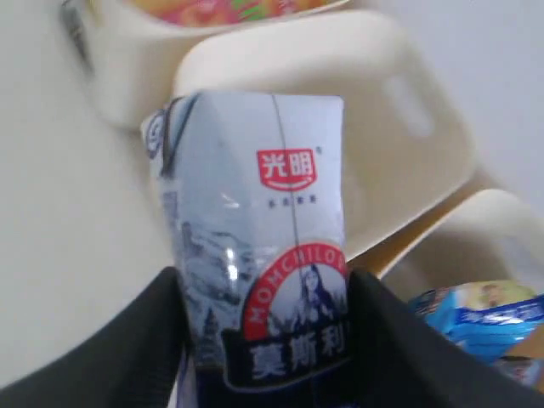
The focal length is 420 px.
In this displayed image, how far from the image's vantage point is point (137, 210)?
14.87 inches

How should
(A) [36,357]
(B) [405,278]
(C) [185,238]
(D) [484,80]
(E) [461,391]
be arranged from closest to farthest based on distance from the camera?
(E) [461,391], (C) [185,238], (A) [36,357], (D) [484,80], (B) [405,278]

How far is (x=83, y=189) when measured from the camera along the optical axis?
36.7 centimetres

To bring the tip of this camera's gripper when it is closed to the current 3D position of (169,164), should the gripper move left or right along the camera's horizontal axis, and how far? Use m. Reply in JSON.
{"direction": "left", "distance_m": 0.024}

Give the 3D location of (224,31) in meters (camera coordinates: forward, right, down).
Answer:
(0.296, -0.032, -0.108)

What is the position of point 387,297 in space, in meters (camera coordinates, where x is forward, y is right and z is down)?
(0.099, 0.027, 0.026)

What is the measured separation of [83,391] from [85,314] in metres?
0.297

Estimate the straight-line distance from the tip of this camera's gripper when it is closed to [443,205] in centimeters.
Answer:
24.5

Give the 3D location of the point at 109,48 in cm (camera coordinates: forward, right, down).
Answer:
(32.9, -12.6, -10.7)

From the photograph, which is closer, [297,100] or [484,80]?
[297,100]

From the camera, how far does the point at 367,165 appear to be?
1.513 ft

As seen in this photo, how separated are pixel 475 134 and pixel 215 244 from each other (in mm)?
352

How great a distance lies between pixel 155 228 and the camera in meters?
0.378

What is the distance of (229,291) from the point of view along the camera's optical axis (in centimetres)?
9.8

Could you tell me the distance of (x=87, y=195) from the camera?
366mm

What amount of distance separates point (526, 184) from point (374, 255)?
0.569 ft

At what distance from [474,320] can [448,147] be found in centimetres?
15.1

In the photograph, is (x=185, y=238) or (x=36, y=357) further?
(x=36, y=357)

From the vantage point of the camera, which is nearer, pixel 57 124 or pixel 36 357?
pixel 36 357

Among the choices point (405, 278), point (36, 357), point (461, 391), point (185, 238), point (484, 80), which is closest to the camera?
point (461, 391)

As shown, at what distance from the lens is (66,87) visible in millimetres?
401

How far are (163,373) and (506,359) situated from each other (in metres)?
0.347

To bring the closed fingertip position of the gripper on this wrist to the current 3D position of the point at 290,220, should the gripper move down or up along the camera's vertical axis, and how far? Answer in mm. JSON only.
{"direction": "up", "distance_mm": 23}

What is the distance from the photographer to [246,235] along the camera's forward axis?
9.9 cm

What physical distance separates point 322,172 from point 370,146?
358 mm

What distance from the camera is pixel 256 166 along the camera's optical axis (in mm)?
103

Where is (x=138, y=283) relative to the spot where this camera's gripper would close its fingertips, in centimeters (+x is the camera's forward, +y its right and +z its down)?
(23.1, -11.0, 5.0)
